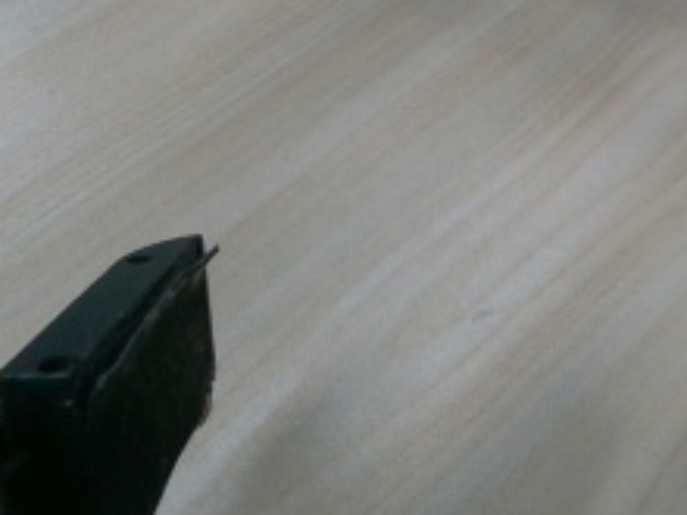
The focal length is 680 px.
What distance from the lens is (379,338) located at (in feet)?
0.43

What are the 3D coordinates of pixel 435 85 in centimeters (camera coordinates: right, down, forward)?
(2.2, -4.2, 16.1)

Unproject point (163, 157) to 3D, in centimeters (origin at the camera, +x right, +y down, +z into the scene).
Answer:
(-4.1, -2.3, 15.8)

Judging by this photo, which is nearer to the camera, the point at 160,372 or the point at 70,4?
the point at 160,372

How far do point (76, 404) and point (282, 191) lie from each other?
91 mm

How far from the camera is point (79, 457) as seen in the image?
6.6 cm

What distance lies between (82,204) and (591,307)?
11.0 cm

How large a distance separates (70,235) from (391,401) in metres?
0.08

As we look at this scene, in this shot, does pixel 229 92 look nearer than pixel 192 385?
No

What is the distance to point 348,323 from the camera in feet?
0.44

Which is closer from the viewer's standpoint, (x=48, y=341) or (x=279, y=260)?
(x=48, y=341)

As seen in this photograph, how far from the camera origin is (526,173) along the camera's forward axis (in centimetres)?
14.6

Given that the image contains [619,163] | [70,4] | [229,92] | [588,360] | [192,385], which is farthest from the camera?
[70,4]

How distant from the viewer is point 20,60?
178mm

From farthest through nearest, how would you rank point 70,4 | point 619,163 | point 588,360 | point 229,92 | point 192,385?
point 70,4 > point 229,92 > point 619,163 > point 588,360 > point 192,385

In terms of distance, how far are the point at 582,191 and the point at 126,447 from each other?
0.11 meters

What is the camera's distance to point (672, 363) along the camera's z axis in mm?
123

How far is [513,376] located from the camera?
0.12 metres

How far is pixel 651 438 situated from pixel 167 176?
0.11 m

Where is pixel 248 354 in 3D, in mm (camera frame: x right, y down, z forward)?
(-18, 18, 132)

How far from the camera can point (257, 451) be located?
0.404ft

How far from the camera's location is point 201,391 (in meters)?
0.10
